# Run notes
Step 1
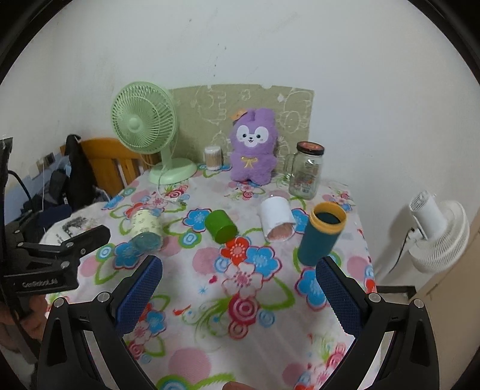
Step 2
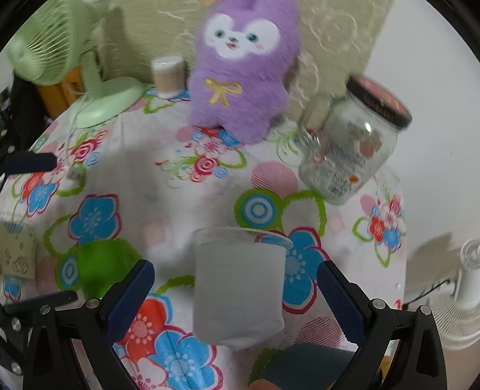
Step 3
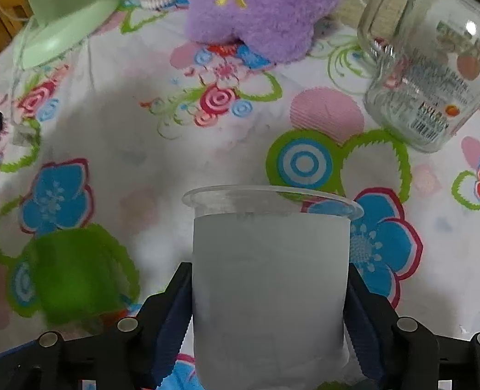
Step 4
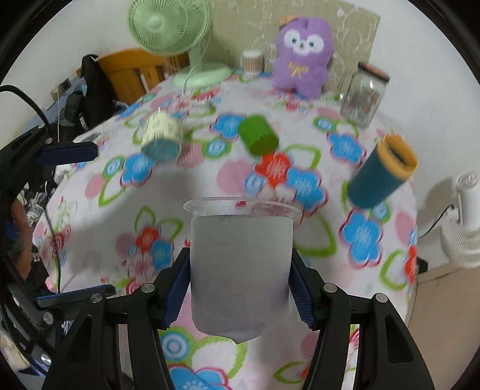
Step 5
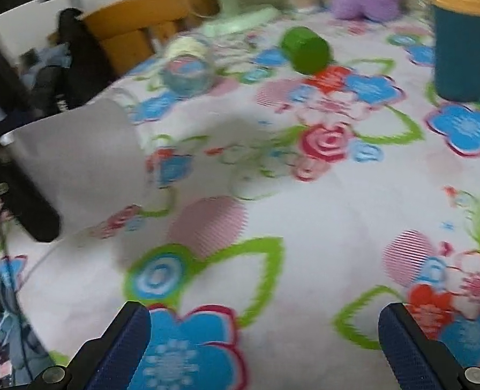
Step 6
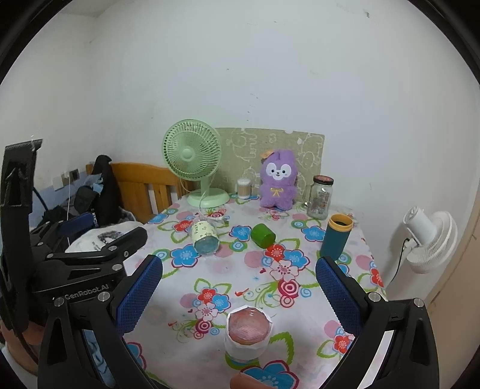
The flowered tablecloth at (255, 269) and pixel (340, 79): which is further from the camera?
Pixel (340, 79).

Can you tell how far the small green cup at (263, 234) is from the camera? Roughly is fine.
Approximately 0.44 m.

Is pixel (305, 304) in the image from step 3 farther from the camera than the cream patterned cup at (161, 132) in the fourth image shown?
Nope.

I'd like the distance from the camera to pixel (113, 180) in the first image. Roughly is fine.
Approximately 0.82 m.

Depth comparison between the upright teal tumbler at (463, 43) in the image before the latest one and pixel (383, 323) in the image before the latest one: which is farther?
The upright teal tumbler at (463, 43) in the image before the latest one.

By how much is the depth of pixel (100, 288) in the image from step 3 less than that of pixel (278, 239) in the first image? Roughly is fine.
0.23 m.

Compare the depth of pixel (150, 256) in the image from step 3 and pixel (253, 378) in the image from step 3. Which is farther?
Pixel (150, 256) in the image from step 3.

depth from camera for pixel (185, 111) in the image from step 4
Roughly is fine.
Approximately 0.35 m.

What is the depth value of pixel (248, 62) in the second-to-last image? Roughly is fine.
Approximately 0.44 m.

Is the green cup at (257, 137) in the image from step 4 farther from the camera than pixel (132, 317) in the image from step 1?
Yep.

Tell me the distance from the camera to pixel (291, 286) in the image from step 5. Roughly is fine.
Approximately 0.18 m.

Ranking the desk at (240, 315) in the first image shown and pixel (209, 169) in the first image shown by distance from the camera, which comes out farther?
Pixel (209, 169) in the first image shown.

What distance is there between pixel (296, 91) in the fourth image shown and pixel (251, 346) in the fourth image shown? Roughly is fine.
Approximately 0.49 m.

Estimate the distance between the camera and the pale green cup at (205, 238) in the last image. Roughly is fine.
Approximately 0.41 m.

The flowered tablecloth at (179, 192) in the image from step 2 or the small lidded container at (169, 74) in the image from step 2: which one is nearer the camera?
The flowered tablecloth.

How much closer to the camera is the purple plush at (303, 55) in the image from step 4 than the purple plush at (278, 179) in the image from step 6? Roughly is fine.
0.35 m.

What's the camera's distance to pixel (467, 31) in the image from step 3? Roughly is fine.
Approximately 0.09 m.

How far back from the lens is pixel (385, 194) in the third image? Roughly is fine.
Approximately 0.17 m.

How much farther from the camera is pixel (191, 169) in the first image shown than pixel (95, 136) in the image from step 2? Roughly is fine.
0.35 m.

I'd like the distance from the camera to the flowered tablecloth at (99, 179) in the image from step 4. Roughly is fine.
Approximately 0.27 m.

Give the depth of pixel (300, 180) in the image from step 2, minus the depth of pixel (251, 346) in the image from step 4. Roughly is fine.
0.08 m.

